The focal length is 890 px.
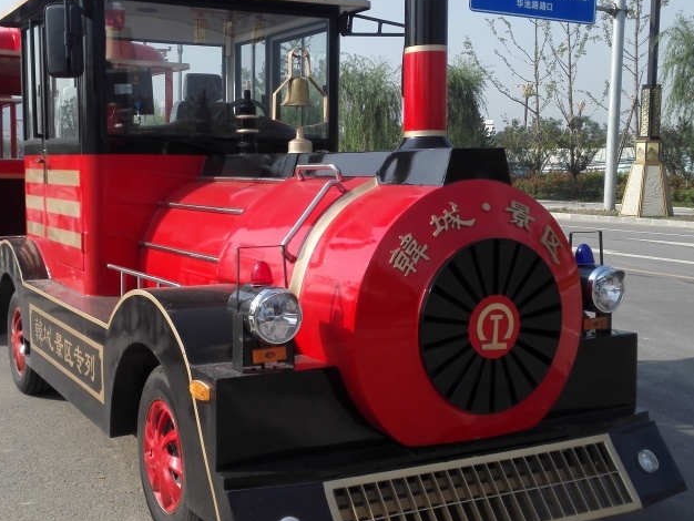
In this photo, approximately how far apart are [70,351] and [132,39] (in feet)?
5.52

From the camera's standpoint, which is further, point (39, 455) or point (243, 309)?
point (39, 455)

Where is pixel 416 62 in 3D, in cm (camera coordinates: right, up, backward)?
(28, 81, -363)

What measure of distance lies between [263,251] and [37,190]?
104 inches

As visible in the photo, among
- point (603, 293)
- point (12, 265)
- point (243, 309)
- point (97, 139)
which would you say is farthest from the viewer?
point (12, 265)

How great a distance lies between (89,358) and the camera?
4.21 meters

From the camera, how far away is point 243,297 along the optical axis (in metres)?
2.99

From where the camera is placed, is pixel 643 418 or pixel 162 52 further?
pixel 162 52

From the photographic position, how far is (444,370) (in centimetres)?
321

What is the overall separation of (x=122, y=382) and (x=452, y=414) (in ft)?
4.85

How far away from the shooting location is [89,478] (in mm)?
4378

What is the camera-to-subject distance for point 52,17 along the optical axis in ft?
13.9

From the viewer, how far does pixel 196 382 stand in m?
2.99

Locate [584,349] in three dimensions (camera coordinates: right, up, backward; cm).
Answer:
(97, -36, -374)

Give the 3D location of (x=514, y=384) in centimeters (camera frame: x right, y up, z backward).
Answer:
(62, -46, -338)

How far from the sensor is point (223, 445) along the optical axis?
2897 mm

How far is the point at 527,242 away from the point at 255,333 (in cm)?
110

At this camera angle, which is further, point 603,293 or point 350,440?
point 603,293

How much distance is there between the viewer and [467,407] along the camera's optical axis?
3.29 m

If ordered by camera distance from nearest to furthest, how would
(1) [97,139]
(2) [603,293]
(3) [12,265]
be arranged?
(2) [603,293]
(1) [97,139]
(3) [12,265]

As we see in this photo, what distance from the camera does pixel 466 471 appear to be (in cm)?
322

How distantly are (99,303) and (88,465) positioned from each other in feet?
2.77

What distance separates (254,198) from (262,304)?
1.23 metres
